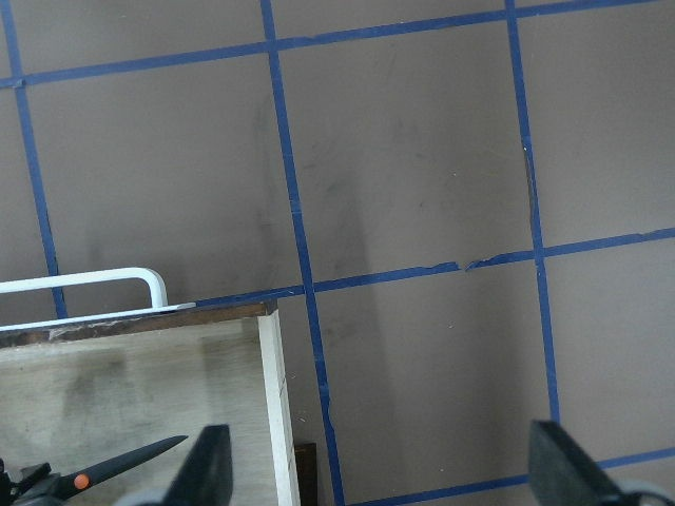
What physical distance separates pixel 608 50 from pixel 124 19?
18.89 inches

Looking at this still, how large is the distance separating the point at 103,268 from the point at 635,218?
54.7 centimetres

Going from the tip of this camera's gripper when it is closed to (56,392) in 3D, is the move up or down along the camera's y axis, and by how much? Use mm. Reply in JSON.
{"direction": "down", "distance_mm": 48}

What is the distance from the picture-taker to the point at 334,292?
49.8 cm

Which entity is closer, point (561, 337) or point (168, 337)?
point (168, 337)

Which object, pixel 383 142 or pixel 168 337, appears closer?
pixel 168 337

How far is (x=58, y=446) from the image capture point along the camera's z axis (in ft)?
1.206

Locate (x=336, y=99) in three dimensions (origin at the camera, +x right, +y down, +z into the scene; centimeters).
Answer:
(-0.7, -14.9, 48.3)

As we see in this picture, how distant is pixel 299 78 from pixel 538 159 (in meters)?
0.255

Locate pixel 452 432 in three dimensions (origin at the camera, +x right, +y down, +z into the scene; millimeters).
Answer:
(116, 194, 516)

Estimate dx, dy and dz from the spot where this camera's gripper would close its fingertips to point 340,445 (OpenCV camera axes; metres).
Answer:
(-0.014, 0.145, 0.351)

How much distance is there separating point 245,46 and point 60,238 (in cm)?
26.2

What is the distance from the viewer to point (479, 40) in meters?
0.485

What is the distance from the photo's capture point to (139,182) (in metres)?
0.479

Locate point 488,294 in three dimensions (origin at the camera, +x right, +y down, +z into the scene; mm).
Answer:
(151, 47, 507)

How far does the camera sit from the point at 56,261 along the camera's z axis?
0.482 m

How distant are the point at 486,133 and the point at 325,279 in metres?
0.221

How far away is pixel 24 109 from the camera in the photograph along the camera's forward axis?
46.8cm

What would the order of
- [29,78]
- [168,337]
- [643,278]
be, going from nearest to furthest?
[168,337] → [29,78] → [643,278]

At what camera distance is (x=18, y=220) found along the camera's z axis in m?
0.476

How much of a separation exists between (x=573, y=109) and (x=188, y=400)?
1.489 feet

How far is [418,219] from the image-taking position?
0.497m

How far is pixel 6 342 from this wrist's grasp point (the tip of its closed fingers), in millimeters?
282

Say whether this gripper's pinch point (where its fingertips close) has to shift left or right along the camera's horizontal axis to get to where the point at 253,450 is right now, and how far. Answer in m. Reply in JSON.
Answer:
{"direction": "left", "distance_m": 0.080}

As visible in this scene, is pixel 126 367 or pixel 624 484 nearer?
pixel 126 367

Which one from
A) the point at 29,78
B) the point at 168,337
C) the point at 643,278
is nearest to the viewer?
the point at 168,337

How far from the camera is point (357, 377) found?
19.93 inches
